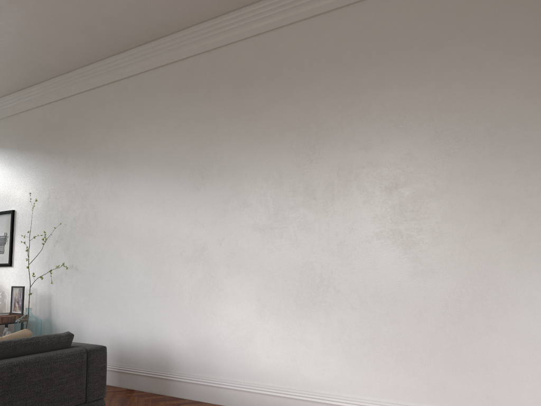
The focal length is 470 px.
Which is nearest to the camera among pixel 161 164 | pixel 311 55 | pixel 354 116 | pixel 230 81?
pixel 354 116

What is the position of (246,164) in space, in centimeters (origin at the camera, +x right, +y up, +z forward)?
(-24, 48, 467)

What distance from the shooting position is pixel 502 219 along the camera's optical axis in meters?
3.40

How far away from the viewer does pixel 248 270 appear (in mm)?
4543

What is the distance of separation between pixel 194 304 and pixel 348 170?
2130mm

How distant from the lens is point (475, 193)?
11.5 feet

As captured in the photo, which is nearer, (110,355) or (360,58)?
(360,58)

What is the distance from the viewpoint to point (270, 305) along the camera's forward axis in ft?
14.3

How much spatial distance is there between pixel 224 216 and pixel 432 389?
8.05 ft

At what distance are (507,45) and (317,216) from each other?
1991mm

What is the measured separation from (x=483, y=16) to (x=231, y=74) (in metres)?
2.41

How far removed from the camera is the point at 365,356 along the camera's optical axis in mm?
3847

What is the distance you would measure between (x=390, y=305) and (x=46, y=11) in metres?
4.50

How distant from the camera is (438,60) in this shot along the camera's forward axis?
12.3ft

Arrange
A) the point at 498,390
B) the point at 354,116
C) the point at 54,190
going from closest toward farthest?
the point at 498,390
the point at 354,116
the point at 54,190

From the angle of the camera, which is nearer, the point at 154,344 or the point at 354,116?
the point at 354,116

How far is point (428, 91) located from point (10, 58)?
16.9 feet

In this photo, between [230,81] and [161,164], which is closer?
[230,81]

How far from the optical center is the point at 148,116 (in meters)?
5.49

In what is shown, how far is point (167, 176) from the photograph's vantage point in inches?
206

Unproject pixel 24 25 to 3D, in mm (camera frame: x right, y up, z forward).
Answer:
(-2700, 2064, 5142)

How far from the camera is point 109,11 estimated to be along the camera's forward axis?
4895mm

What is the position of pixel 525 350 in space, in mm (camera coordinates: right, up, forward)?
(1772, -949, 3248)
